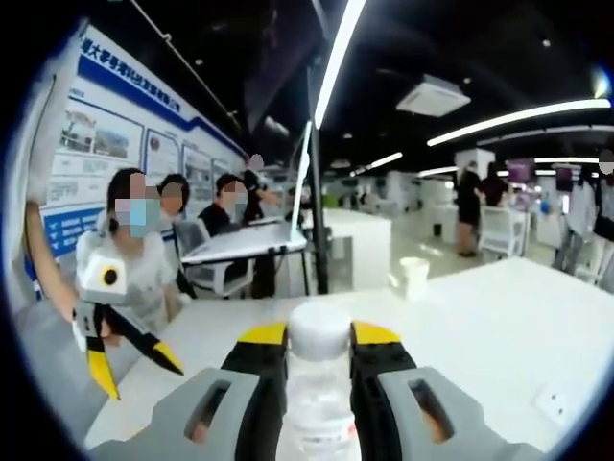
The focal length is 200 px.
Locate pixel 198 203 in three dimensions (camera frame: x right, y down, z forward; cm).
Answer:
(-177.0, -46.8, 262.8)

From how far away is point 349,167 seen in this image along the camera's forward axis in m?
4.393

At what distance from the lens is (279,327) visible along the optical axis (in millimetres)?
96

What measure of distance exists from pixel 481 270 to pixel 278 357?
71.8cm

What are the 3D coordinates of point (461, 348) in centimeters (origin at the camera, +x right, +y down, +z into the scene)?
(23.8, 18.7, 23.1)

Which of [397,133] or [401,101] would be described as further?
[397,133]

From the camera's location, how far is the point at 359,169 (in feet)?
14.414

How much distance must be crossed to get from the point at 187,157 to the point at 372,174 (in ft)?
12.342

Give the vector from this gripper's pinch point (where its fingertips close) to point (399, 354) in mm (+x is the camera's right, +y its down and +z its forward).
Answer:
(24, -4, -57)

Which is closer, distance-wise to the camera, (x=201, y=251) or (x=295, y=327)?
(x=295, y=327)

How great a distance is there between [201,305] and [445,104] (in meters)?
3.504

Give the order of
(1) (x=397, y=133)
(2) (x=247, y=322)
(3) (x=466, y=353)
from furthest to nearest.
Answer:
(1) (x=397, y=133) > (2) (x=247, y=322) > (3) (x=466, y=353)

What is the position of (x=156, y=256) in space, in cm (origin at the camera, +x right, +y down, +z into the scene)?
(-61.7, 8.6, 60.0)

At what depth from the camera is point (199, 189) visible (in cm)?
265.4

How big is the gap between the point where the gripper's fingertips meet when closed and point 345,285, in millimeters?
2050

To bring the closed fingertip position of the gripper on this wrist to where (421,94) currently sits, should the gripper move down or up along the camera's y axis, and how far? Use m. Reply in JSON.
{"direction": "up", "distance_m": 2.006}

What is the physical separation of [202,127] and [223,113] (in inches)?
26.80

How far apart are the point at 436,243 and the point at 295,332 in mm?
4517

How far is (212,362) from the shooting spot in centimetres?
24.7

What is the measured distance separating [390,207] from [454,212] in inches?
60.29

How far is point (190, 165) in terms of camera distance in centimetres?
234.3

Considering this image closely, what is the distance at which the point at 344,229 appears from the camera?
186.2 centimetres

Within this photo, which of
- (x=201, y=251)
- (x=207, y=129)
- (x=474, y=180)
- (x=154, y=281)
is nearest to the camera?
(x=201, y=251)

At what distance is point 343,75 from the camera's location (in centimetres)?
220.9

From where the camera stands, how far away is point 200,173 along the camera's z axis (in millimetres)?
2667

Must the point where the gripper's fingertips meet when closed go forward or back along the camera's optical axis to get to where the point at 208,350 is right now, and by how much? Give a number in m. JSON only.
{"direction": "forward", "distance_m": 0.148}

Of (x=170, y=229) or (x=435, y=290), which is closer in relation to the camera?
(x=435, y=290)
